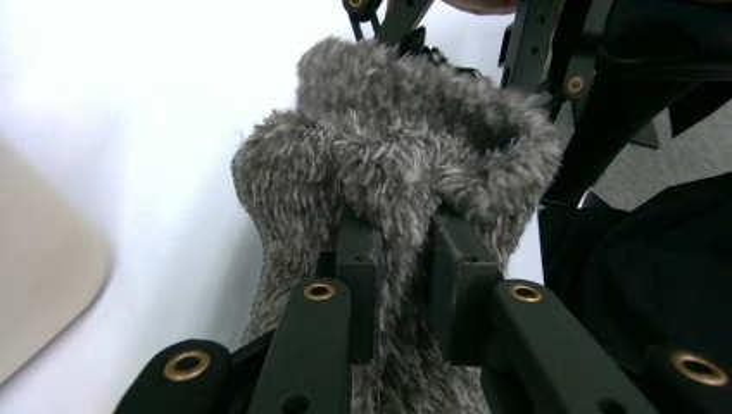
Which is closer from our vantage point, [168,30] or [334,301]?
[334,301]

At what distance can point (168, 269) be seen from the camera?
0.22 m

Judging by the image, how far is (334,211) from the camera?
0.322ft

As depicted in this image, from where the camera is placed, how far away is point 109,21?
0.31m

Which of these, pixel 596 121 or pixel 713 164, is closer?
pixel 596 121

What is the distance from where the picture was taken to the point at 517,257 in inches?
9.90

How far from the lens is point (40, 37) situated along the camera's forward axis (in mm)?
294

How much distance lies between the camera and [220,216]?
0.791 feet

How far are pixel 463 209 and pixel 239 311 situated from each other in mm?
165

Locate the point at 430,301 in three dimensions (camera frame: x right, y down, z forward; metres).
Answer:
(0.016, 0.023, 0.091)

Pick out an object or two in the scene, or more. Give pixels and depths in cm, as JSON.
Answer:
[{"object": "fuzzy cover", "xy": [406, 163], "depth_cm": 9.1}]

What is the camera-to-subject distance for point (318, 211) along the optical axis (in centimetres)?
9.8

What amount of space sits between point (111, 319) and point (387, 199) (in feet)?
0.64

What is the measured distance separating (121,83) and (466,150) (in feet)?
0.95

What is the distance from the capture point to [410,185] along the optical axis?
0.296 feet

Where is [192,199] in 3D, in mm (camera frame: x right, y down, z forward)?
(-114, -5, 245)

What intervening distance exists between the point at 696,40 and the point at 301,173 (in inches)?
17.58

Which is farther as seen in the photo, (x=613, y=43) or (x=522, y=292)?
(x=613, y=43)
